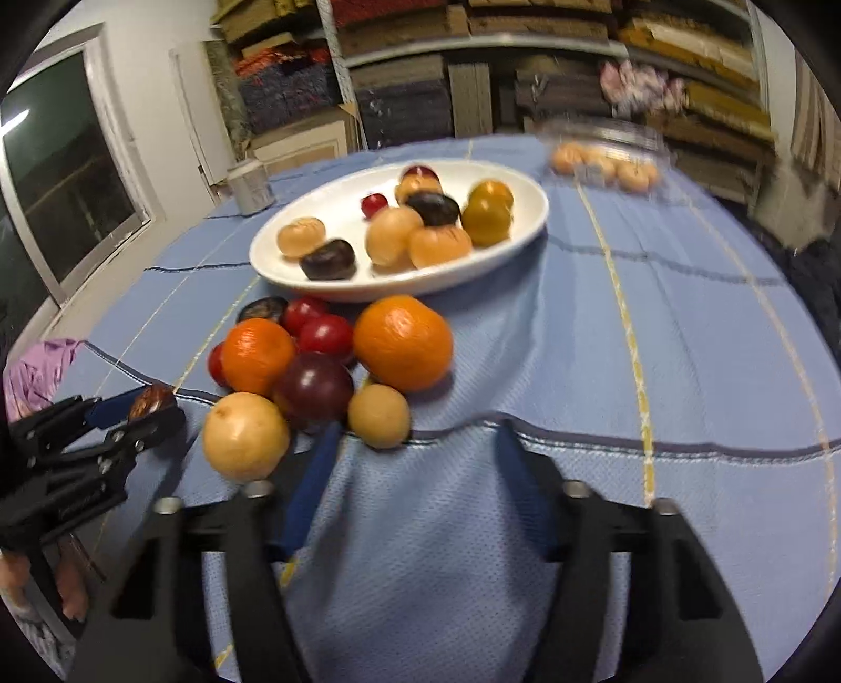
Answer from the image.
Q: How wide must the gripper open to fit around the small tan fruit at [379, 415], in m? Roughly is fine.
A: Around 0.03 metres, I'd say.
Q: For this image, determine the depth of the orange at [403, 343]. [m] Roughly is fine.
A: Roughly 0.14 metres.
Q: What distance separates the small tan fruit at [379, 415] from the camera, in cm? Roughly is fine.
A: The depth is 13 centimetres.
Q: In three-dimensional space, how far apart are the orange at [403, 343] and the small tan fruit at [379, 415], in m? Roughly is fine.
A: Roughly 0.03 metres in a straight line.
